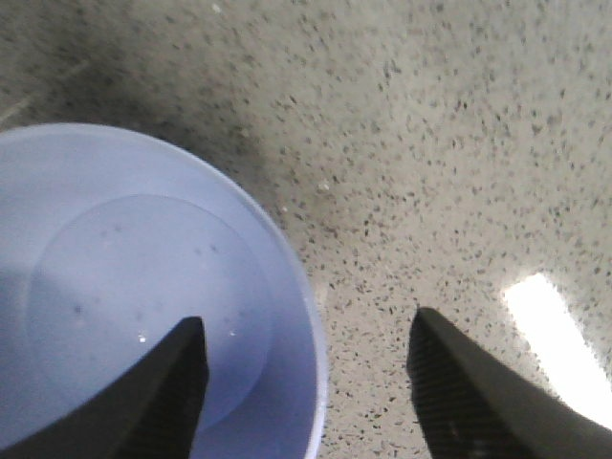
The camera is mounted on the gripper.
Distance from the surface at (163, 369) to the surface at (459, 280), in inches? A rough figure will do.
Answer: About 6 inches, straight-line.
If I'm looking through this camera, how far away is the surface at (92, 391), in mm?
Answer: Maybe 201 millimetres.
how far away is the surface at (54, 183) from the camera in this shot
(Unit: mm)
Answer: 176 millimetres, roughly.
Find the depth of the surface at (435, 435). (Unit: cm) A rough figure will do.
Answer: Maybe 10 centimetres.
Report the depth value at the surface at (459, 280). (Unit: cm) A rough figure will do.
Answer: Depth: 21 centimetres.
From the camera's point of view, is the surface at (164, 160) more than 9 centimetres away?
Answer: Yes
